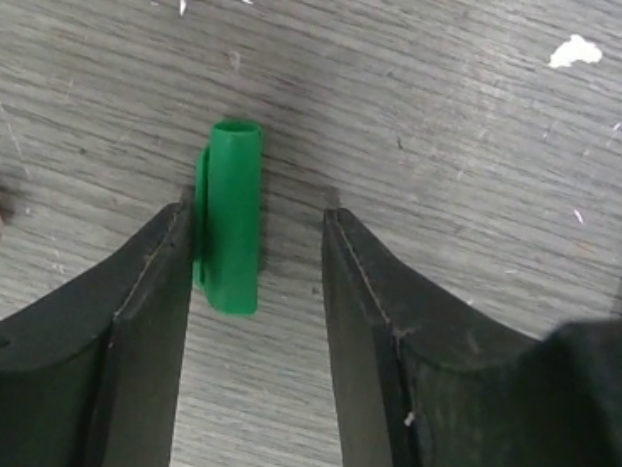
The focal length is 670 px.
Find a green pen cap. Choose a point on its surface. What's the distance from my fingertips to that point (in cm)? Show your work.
Where the fingertips would meet: at (257, 221), depth ≈ 14.9 cm
Green pen cap: at (229, 166), depth ≈ 13.9 cm
Ahead = object depth - fingertip depth = 13.9 - 14.9 = -1.0 cm
Right of the fingertips ≈ -0.6 cm
Down from the fingertips ≈ -1.3 cm
Total distance = sqrt(ahead^2 + right^2 + down^2) = sqrt((-1.0)^2 + (-0.6)^2 + (-1.3)^2) = 1.7 cm
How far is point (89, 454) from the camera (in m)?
0.064
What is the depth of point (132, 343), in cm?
8.2
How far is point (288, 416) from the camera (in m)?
0.167
